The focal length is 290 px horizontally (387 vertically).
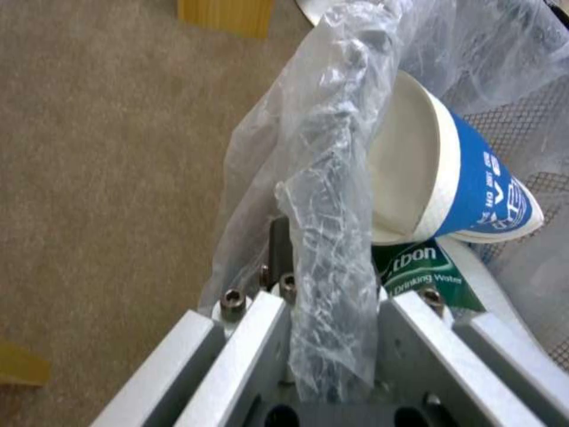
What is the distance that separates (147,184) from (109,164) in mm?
77

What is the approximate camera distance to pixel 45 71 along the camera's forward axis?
2.005 ft

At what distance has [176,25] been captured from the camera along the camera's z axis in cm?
75.2

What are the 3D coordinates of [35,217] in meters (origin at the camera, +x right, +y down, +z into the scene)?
(-0.414, 0.003, 0.480)

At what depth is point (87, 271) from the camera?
0.47 m

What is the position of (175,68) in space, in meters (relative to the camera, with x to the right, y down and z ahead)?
(-0.261, -0.266, 0.698)

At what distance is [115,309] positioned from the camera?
0.46 m

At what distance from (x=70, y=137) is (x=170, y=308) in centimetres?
33.1

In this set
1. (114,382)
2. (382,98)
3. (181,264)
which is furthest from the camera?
(181,264)

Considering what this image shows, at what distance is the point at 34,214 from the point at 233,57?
51.1 centimetres

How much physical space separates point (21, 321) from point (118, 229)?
16.1 centimetres

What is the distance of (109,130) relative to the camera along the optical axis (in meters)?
0.58

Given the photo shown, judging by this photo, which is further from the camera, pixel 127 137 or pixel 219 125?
pixel 219 125

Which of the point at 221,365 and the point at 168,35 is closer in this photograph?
the point at 221,365

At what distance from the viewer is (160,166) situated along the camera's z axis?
0.58 m

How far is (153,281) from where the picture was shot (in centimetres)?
49.1

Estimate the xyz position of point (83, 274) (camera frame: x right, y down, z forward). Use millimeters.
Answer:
(-323, 72, 465)

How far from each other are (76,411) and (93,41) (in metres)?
0.60

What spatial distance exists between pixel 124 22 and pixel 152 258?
1.632ft

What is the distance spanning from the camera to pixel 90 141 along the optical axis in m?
0.56

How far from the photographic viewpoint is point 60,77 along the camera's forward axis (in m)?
0.61

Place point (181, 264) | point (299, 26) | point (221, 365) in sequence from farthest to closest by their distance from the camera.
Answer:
point (299, 26)
point (181, 264)
point (221, 365)

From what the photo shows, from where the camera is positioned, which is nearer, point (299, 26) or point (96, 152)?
point (96, 152)
